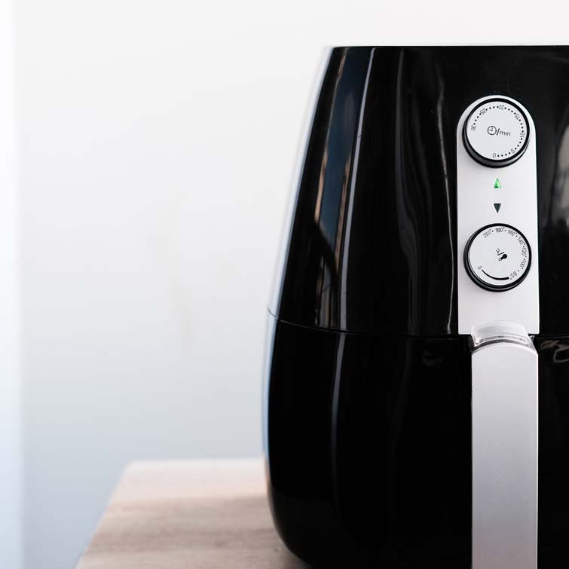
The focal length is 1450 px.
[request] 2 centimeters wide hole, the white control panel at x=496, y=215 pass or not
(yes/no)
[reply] No
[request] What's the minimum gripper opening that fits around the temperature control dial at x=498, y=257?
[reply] 3.8 centimeters
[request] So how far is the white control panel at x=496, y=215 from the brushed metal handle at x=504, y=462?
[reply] 14.0 centimeters
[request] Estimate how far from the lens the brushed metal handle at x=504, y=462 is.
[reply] 78.4 centimeters
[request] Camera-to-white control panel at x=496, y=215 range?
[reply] 81.9 centimeters
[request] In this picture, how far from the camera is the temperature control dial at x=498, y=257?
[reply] 81.7 centimeters
